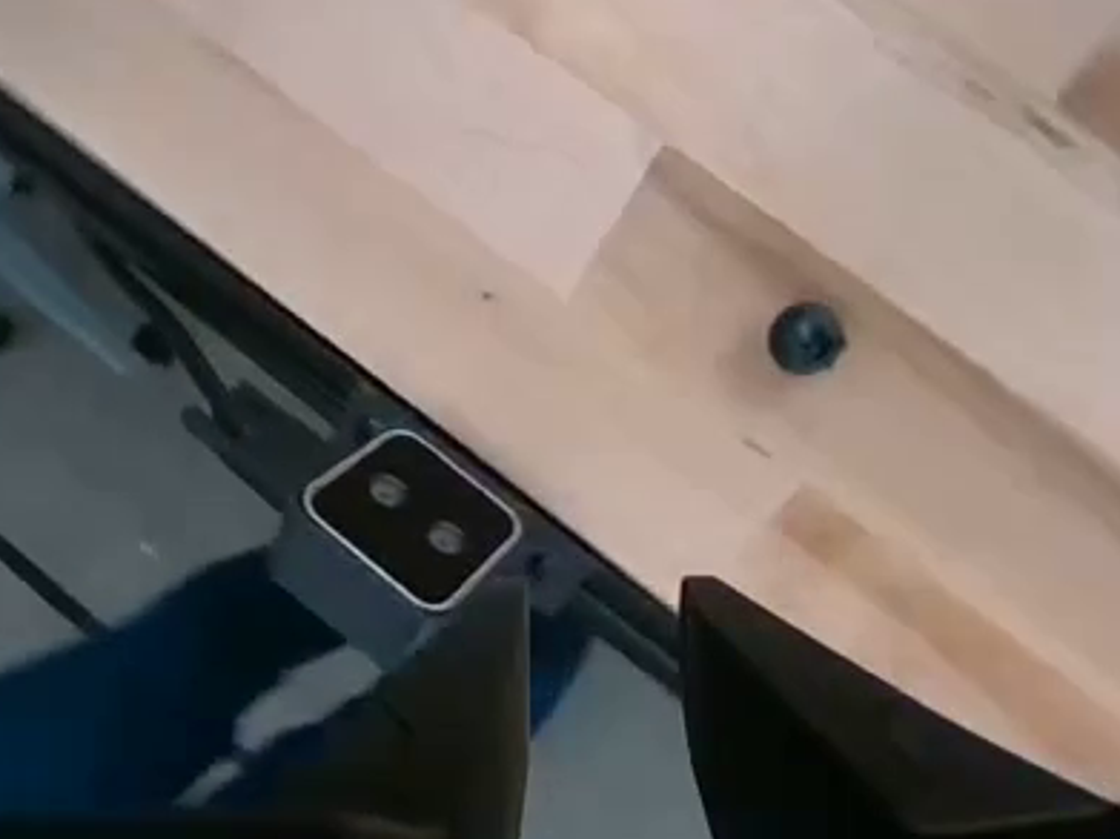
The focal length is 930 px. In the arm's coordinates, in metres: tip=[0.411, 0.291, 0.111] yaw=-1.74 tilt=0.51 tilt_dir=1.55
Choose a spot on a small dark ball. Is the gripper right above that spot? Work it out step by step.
Small dark ball: pixel (809, 330)
Where the gripper would land: (818, 365)
Gap right in the picture ≈ -0.003 m
Gap up in the picture ≈ 0.007 m
Picture right, in the arm's axes = (cos(yaw), sin(yaw)) = (cos(-1.74), sin(-1.74)) = (-0.168, -0.986)
Picture up, in the arm's axes = (-sin(yaw), cos(yaw)) = (0.986, -0.168)
Move = gap right * picture right + gap up * picture up = -0.003 * (-0.168, -0.986) + 0.007 * (0.986, -0.168) = (0.007, 0.002) m
Goal = tip + move = (0.411, 0.291) + (0.007, 0.002) = (0.418, 0.293) m
Distance to move = sqrt(0.007^2 + 0.002^2) = 0.007 m
Lined up (within 0.02 m)? 0.007 < 0.02, so yes
